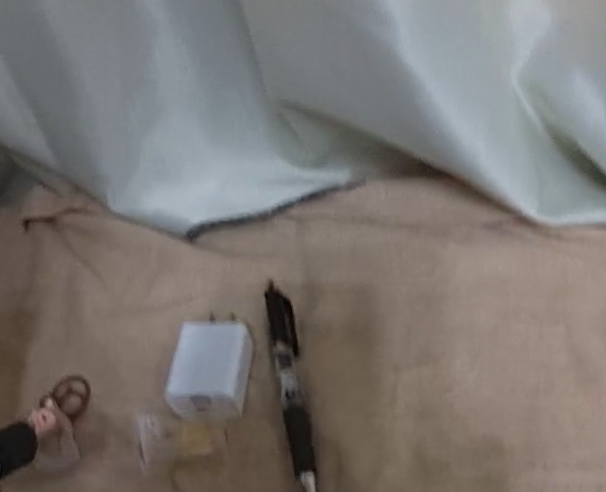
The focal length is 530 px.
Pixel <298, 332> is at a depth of 11.0 inches.
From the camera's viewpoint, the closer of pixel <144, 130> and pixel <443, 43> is pixel <443, 43>.
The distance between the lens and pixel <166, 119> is 14.0 inches.
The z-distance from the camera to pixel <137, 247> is 13.8 inches.
